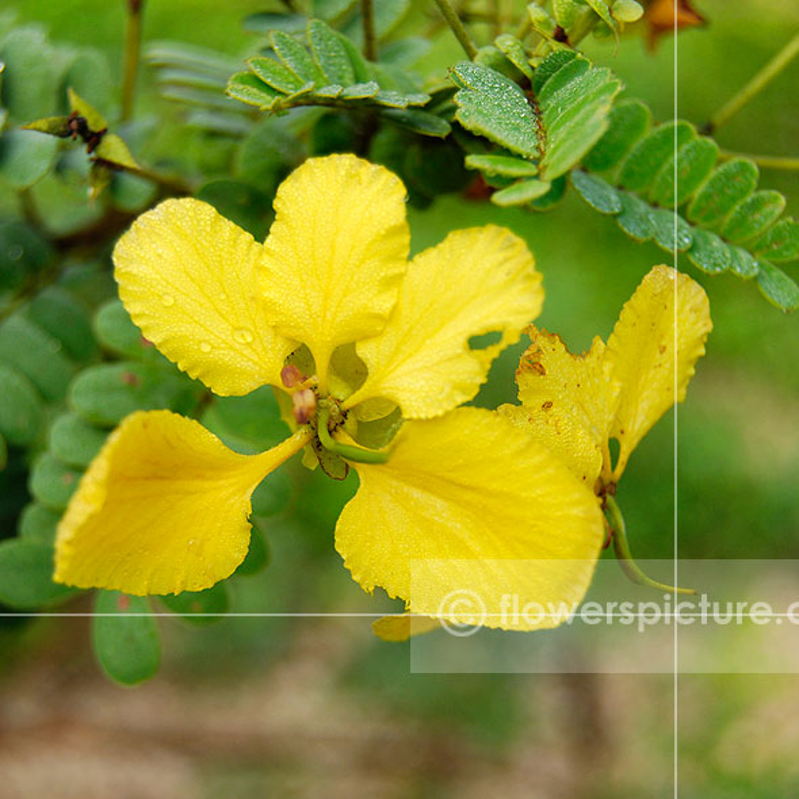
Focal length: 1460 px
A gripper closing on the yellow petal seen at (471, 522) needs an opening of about 2.3 cm.
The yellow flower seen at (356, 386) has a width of 4.3 cm.
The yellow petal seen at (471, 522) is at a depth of 13.4 cm.
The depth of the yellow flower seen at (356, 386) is 14.2 cm.
